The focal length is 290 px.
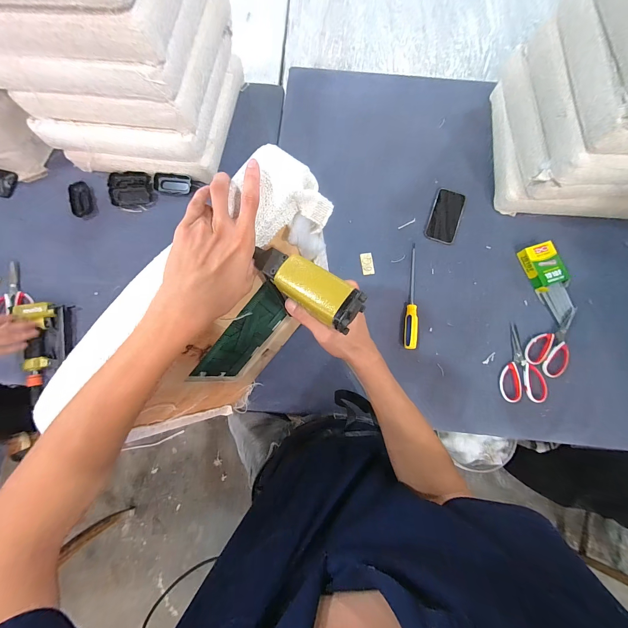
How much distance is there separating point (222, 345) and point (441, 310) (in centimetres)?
58.3

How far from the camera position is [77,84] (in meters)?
0.639

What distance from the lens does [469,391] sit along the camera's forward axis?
736 mm

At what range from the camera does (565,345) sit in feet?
2.443

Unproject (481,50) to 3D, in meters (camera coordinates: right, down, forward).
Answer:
(0.702, -1.105, 1.204)

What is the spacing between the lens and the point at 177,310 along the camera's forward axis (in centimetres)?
25.6

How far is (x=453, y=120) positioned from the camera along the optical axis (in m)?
0.925

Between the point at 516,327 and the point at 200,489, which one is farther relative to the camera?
the point at 200,489

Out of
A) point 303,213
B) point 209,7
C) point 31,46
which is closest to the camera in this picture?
point 303,213

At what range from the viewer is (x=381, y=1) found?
4.204 feet

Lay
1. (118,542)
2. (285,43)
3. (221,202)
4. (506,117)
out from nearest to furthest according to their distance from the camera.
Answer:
(221,202) → (506,117) → (285,43) → (118,542)

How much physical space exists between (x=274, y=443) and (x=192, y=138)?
786 millimetres

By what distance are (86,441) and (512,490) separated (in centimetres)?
187.0

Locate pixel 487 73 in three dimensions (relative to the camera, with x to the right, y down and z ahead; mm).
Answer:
(713, -988, 1176)

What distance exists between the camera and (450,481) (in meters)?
0.359

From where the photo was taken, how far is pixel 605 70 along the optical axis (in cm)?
56.6

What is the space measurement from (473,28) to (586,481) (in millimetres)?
1785

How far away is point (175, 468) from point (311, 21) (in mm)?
2219

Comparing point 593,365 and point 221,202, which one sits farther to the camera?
point 593,365

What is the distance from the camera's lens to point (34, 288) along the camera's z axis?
84.3 centimetres

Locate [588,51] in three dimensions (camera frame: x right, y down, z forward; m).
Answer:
(0.581, -0.555, 0.606)

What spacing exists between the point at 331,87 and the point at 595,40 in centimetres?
70.6
